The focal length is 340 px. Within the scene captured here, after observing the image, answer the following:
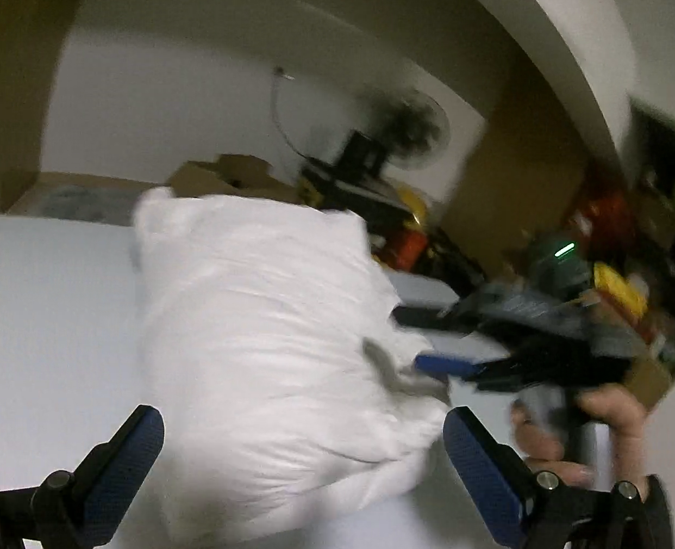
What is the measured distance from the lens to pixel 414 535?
0.210 metres

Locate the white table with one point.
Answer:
(0, 326)

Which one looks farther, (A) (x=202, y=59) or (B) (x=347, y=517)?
(A) (x=202, y=59)

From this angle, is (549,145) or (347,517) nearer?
(347,517)

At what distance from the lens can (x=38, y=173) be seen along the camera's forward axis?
1102mm

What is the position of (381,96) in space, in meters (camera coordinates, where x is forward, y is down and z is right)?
(1.735, -1.043, 0.273)

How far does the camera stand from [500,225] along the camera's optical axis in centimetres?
196.4

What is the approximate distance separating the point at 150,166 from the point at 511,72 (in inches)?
97.71

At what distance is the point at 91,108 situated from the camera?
3.680 ft

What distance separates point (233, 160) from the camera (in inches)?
56.48

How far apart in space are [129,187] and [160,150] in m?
0.238

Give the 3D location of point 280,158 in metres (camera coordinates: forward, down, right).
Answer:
(1.728, -0.641, -0.301)

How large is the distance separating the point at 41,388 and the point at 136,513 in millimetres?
136

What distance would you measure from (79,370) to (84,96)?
160.7 cm

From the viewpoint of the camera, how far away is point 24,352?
19.0cm

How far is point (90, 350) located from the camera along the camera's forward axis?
236mm

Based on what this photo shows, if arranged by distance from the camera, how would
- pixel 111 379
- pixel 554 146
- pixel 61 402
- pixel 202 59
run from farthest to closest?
pixel 554 146 → pixel 202 59 → pixel 111 379 → pixel 61 402

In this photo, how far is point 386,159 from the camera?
169.9 centimetres
